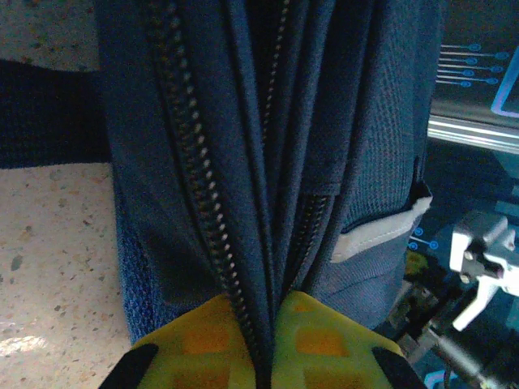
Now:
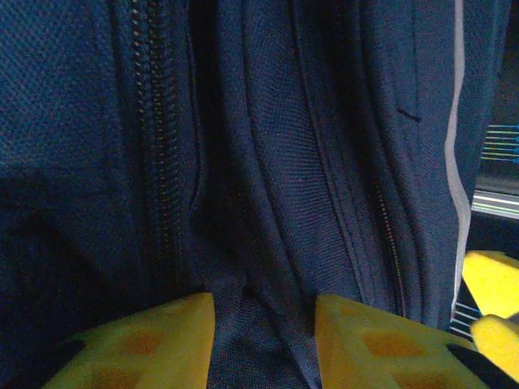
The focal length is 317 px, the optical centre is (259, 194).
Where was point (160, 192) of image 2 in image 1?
moved
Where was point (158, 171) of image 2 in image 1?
moved
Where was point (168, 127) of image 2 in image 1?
moved
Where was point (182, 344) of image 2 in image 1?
on the gripper
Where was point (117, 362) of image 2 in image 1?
on the gripper
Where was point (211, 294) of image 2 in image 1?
on the gripper
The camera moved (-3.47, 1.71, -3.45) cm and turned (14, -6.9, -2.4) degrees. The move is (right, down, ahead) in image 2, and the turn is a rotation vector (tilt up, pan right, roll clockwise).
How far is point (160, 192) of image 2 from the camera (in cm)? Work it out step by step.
Same point in image 1: it moved, so can't triangulate
Depth ≈ 7.0 cm
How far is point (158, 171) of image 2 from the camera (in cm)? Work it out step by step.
Same point in image 1: it moved, so can't triangulate
Depth ≈ 6.8 cm
